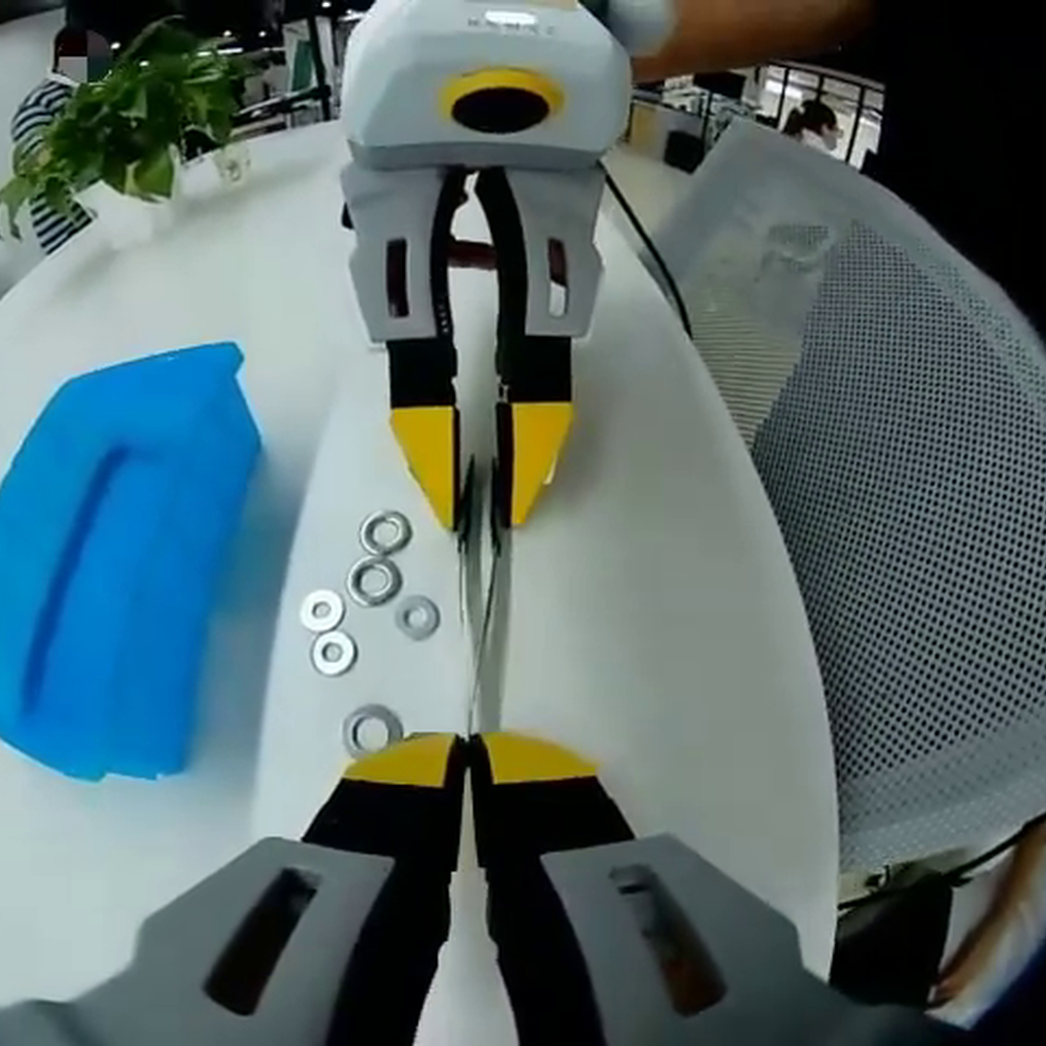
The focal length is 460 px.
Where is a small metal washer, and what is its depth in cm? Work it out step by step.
Location: (375, 565)
Edge pixels: (354, 600), (391, 563)
Span in pixels = √((391 - 354)² + (600 - 563)²) = 52 px
Physical span ≈ 1.9 cm
Distance = focal length · physical span / span in pixels = 460 · 1.9 / 52 = 16.8 cm
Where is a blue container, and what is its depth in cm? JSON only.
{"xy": [75, 630], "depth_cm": 14.4}
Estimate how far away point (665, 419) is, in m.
0.205
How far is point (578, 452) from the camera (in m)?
0.193
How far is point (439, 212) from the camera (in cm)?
12.2
